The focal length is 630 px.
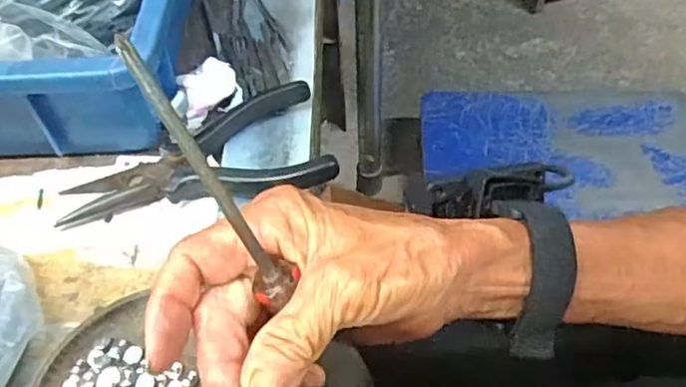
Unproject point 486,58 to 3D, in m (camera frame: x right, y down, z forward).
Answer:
(0.329, -0.311, 1.452)

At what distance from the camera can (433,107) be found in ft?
3.795

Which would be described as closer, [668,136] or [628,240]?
[628,240]

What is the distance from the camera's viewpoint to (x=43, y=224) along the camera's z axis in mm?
354

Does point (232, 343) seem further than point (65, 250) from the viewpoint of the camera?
No

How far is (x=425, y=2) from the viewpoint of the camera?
5.303ft

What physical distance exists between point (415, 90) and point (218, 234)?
3.858 ft

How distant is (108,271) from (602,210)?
863mm

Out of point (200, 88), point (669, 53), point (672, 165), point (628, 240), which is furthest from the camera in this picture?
point (669, 53)

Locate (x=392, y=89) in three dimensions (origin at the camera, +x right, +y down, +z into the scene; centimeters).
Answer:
(10.6, -22.5, 136.2)

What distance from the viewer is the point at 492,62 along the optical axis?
1444 millimetres

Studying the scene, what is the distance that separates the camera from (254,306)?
0.237 m

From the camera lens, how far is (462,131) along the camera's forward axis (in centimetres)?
113.0

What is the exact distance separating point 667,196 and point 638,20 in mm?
669

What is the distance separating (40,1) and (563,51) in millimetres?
1312

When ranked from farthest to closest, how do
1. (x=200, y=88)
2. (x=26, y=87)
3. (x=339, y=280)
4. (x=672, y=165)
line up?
(x=672, y=165) → (x=200, y=88) → (x=26, y=87) → (x=339, y=280)

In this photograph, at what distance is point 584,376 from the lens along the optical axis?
1.303 feet

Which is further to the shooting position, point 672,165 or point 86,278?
point 672,165

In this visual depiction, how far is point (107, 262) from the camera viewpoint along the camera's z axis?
1.092 feet

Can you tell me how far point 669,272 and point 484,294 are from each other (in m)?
0.095

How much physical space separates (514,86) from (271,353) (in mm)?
1264

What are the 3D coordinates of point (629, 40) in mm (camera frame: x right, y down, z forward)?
(667, -356, 1469)

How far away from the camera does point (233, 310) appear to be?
0.233 meters
